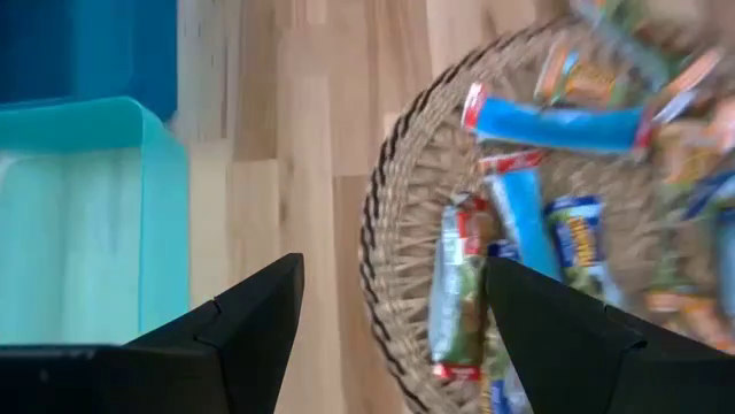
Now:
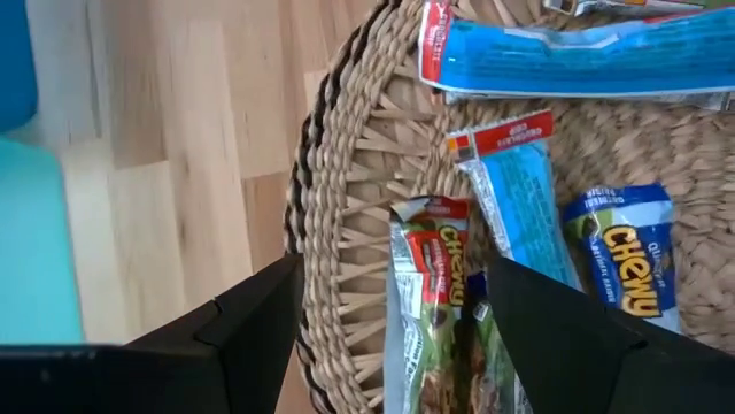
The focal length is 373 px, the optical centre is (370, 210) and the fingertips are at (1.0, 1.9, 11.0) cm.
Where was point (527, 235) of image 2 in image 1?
[525, 219]
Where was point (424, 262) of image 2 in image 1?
[465, 230]
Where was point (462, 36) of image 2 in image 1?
[489, 105]
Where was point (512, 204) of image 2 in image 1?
[517, 202]
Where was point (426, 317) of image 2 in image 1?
[466, 263]
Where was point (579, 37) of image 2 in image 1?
[552, 116]
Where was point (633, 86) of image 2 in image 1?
[581, 145]
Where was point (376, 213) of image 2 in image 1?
[426, 205]
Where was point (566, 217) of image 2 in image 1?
[544, 214]
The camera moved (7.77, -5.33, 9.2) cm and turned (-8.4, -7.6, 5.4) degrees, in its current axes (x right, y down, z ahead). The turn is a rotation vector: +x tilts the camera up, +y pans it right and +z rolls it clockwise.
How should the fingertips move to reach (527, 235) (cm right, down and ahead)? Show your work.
Match in image 1: (525, 219)
Lens distortion: small
Corrected for the turn = (525, 219) rotated by (8.4, 7.6, -5.4) degrees = (586, 144)
Disparity in y = 144 - 235 = -91 px
Pixels from centre = 144 - 210 = -66 px
Depth = (focal length * move down - pixels from centre * move ahead) / disparity = (373 * (-5.33) - (-66) * 9.2) / (-91) = (-1988.09 - (-607.2)) / (-91) = -1380.89 / (-91) = 15.2 cm
Right of the camera = (x - centre x) * depth / focal length = (527 - 370) * 15.2 / 373 = 6.4 cm
Down from the camera = (y - centre y) * depth / focal length = (235 - 210) * 15.2 / 373 = 1.0 cm
Offset = (right, down, depth) - fingertips = (6.4, 1.0, 15.2) - (1.0, 1.9, 11.0) = (5.4, -0.9, 4.2) cm
Is that point where the fingertips would close? no
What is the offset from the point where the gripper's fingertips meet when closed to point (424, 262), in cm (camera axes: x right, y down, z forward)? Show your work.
Match in image 1: (465, 230)
Lens distortion: small
Corrected for the turn = (465, 230) rotated by (8.4, 7.6, -5.4) degrees = (519, 163)
Disparity in y = 163 - 262 = -99 px
Pixels from centre = 163 - 210 = -47 px
Depth = (focal length * move down - pixels from centre * move ahead) / disparity = (373 * (-5.33) - (-47) * 9.2) / (-99) = (-1988.09 - (-432.4)) / (-99) = -1555.69 / (-99) = 15.7 cm
Right of the camera = (x - centre x) * depth / focal length = (424 - 370) * 15.7 / 373 = 2.3 cm
Down from the camera = (y - centre y) * depth / focal length = (262 - 210) * 15.7 / 373 = 2.2 cm
Offset = (right, down, depth) - fingertips = (2.3, 2.2, 15.7) - (1.0, 1.9, 11.0) = (1.3, 0.3, 4.7) cm
Is that point where the fingertips would close? no
